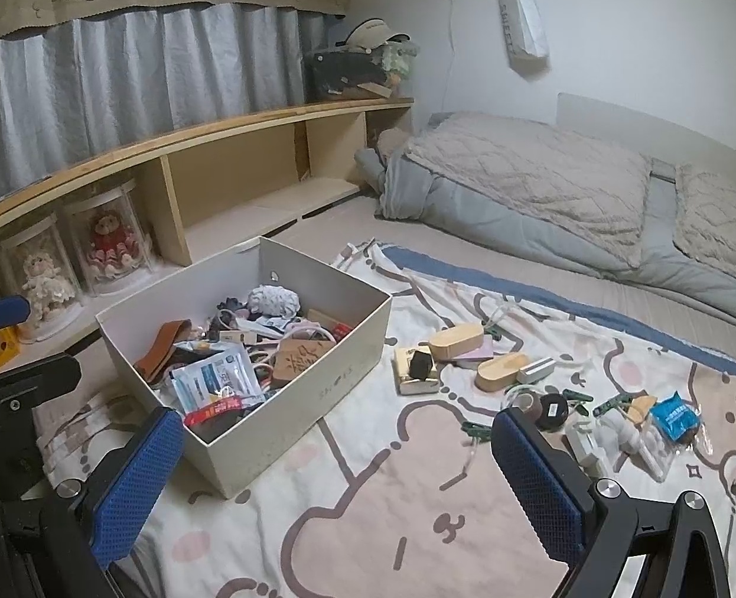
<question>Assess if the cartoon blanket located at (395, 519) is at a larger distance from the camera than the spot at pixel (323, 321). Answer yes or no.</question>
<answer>no</answer>
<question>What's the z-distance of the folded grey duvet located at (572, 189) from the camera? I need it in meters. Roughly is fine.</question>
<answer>Roughly 0.81 m.</answer>
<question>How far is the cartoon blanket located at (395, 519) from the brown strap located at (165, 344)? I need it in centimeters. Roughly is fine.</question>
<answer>Around 36 cm, point to point.</answer>
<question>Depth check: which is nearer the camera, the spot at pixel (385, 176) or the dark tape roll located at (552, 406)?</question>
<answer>The dark tape roll located at (552, 406), I think.</answer>
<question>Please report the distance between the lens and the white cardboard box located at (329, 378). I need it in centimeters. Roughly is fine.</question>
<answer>About 41 cm.</answer>
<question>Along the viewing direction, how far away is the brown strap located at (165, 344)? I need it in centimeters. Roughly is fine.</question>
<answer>The camera is 44 cm from the brown strap located at (165, 344).</answer>
